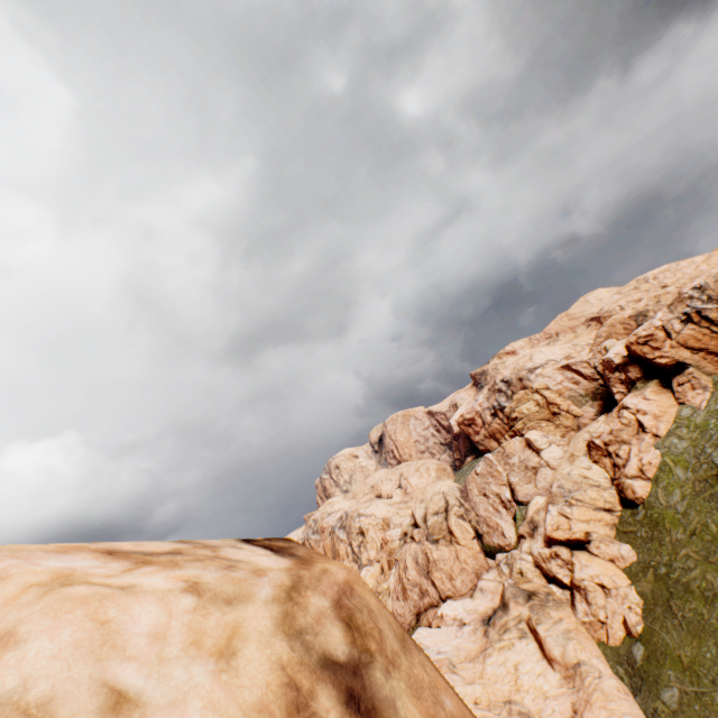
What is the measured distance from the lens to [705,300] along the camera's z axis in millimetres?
27562

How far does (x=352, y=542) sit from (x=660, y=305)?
70.8 metres

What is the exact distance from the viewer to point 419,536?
38531mm

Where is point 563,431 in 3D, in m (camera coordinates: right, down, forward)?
(21.81, 7.71, 38.25)

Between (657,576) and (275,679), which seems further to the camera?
(657,576)

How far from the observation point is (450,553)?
3494cm

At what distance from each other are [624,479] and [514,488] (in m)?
11.4

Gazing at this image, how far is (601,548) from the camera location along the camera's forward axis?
25547mm

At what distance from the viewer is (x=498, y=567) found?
31234 millimetres

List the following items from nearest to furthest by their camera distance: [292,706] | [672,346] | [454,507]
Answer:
[292,706], [672,346], [454,507]

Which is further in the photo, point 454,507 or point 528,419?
point 528,419

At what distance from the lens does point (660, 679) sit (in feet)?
59.5

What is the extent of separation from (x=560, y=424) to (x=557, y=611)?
19.5 metres

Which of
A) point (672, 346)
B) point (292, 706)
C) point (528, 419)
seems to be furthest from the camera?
point (528, 419)

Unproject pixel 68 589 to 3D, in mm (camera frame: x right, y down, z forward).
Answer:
(-993, 790, 1229)

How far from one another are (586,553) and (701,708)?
10.6 meters

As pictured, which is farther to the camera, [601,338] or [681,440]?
[601,338]

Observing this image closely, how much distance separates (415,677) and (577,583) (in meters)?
31.5

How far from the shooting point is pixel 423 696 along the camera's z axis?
1.47 m

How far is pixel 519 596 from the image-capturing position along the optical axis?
26.4 metres

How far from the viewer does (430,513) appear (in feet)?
125

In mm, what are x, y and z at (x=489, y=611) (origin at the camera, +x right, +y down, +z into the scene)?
(10262, 19863, 28188)

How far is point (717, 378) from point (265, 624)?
3634 centimetres
